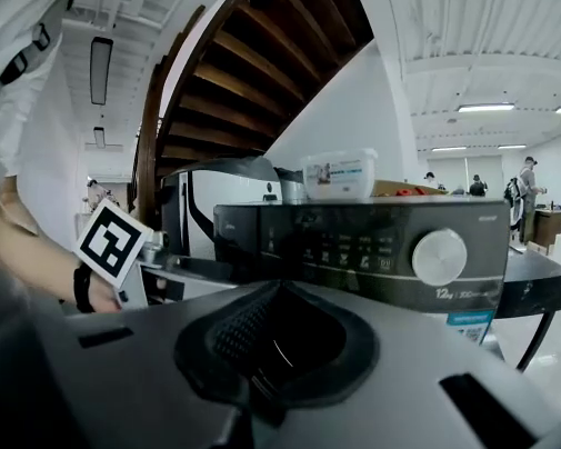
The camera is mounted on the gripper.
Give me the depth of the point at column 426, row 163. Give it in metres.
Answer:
about 3.319 metres
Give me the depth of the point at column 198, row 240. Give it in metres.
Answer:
about 0.749 metres
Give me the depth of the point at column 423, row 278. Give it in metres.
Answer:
about 0.152 metres
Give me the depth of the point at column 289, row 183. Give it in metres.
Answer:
about 1.296 metres
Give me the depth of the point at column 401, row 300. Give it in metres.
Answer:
about 0.179 metres
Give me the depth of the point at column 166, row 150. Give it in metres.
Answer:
about 1.362 metres
